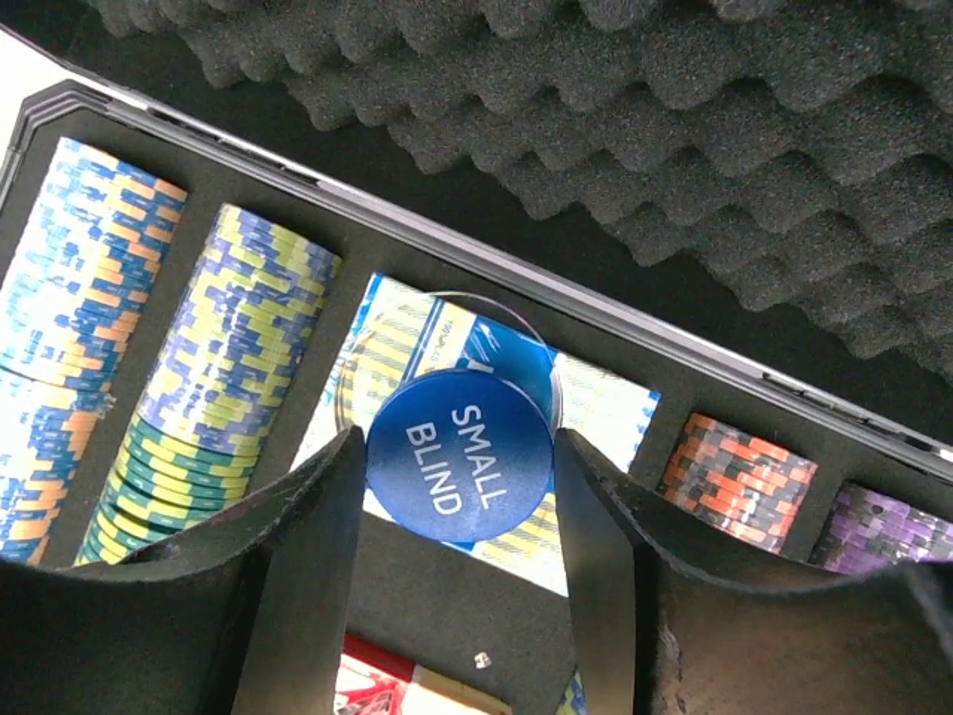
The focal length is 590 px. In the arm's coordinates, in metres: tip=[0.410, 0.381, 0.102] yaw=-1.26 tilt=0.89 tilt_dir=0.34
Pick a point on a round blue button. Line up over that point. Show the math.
Round blue button: at (457, 440)
Going straight down, the gripper lands at: (461, 441)
Gap right in the image ≈ -0.001 m
Gap up in the image ≈ 0.000 m
Image right, in the arm's axes = (cos(yaw), sin(yaw)) = (cos(-1.26), sin(-1.26)) = (0.306, -0.952)
Image up, in the arm's axes = (-sin(yaw), cos(yaw)) = (0.952, 0.306)
Move = gap right * image right + gap up * image up = -0.001 * (0.306, -0.952) + 0.000 * (0.952, 0.306) = (0.000, 0.001) m
New position = tip + move = (0.410, 0.381) + (0.000, 0.001) = (0.410, 0.382) m
Length of the move = sqrt(0.000^2 + 0.001^2) = 0.001 m
Lined up before the move (within 0.02 m)? 0.001 < 0.02, so yes
